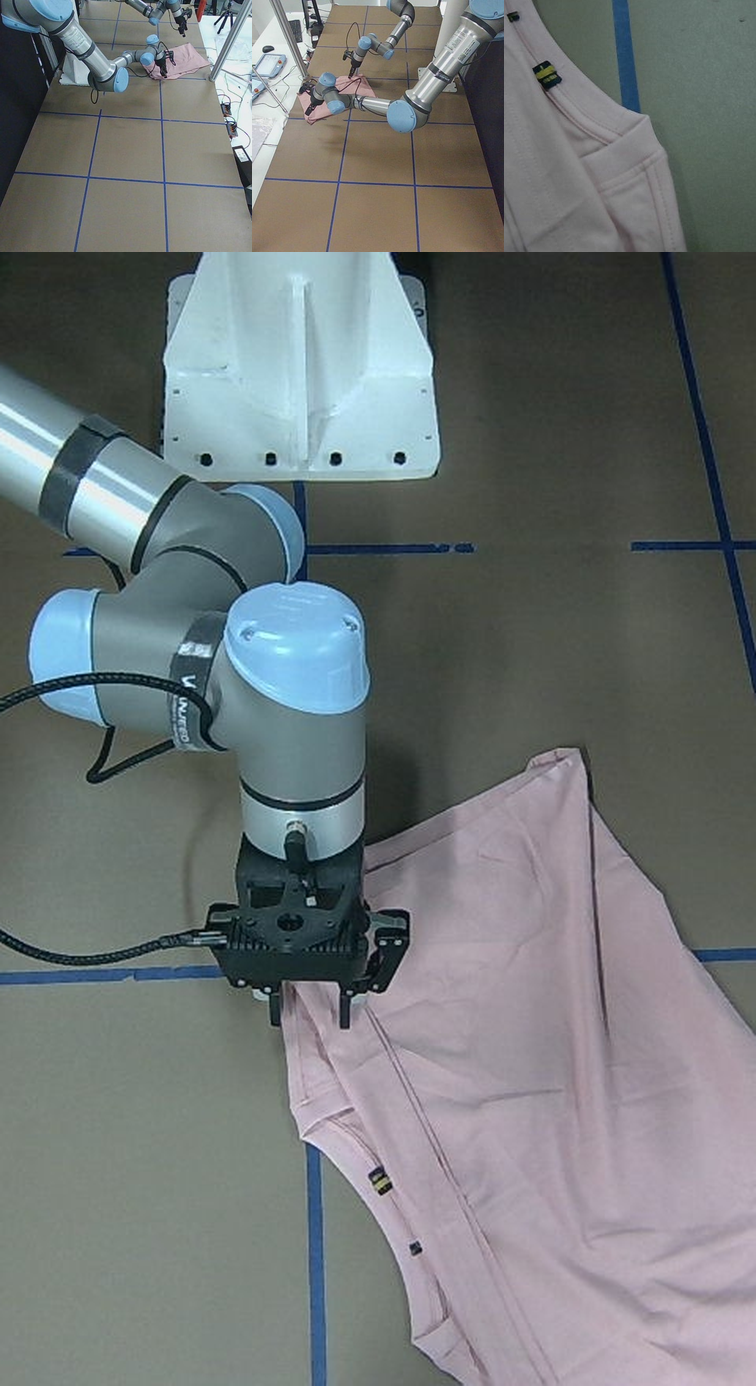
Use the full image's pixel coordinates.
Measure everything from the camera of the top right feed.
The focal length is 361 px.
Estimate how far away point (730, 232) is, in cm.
17.4
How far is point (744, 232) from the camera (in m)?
0.17
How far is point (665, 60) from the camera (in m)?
0.22
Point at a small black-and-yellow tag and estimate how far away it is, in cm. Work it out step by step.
Location: (547, 74)
Edge pixels: (537, 80), (555, 69)
Apparent size = sqrt((555 - 537)^2 + (80 - 69)^2) = 21 px
Physical size ≈ 1.2 cm
Depth = focal length * physical size / apparent size = 361 * 1.2 / 21 = 20.6 cm
